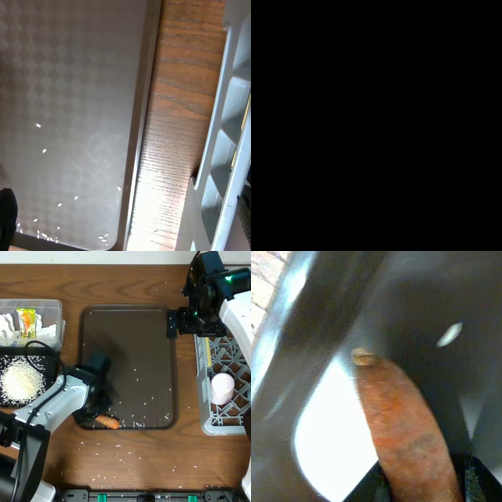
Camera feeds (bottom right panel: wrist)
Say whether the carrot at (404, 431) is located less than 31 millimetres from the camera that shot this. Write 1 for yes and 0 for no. 0
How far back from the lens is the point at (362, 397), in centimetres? I'd say 7.8 centimetres.
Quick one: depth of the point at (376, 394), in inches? The depth is 3.0 inches.
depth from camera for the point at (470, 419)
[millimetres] I'd say 84 millimetres.
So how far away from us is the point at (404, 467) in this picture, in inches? I'd say 3.0 inches.
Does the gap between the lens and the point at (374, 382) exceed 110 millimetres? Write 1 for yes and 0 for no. 0
